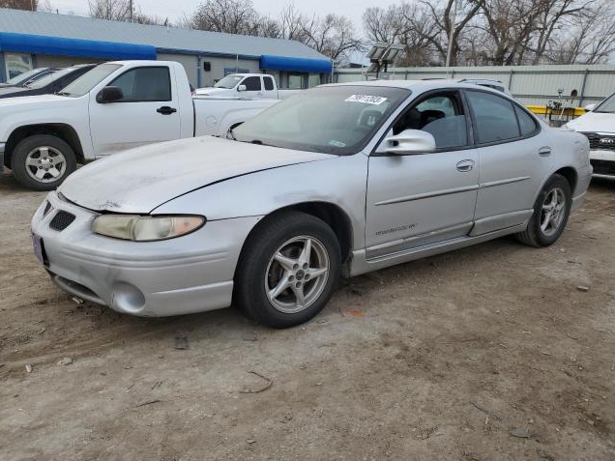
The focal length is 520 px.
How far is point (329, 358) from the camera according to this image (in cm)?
303

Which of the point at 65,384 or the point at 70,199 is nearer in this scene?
the point at 65,384

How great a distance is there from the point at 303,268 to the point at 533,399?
147 cm

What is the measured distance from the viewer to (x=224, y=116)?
27.0ft

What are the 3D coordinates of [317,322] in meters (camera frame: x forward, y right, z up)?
(3.47, 0.07, -0.61)

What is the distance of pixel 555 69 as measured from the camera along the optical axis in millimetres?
24117

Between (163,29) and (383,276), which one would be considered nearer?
(383,276)

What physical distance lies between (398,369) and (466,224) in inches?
68.5

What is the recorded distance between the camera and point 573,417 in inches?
102

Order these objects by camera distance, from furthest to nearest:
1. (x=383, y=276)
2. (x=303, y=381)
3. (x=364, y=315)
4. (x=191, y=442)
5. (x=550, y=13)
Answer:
(x=550, y=13)
(x=383, y=276)
(x=364, y=315)
(x=303, y=381)
(x=191, y=442)

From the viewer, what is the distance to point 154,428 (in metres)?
2.37

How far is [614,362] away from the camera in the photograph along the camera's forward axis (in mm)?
3138

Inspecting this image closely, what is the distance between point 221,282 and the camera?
9.67 feet

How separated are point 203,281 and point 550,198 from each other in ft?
12.5

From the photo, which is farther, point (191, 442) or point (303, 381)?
point (303, 381)

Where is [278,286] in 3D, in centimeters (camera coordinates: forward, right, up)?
(320, -17, -34)

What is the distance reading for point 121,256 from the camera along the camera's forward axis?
9.01ft

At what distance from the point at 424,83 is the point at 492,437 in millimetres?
2748

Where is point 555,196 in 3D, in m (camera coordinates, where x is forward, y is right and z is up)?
(5.19, 2.46, 0.34)

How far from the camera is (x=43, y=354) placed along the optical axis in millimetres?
2952

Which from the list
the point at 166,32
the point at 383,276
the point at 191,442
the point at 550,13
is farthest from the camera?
the point at 550,13

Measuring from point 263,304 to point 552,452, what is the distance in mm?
1667

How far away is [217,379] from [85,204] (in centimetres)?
128
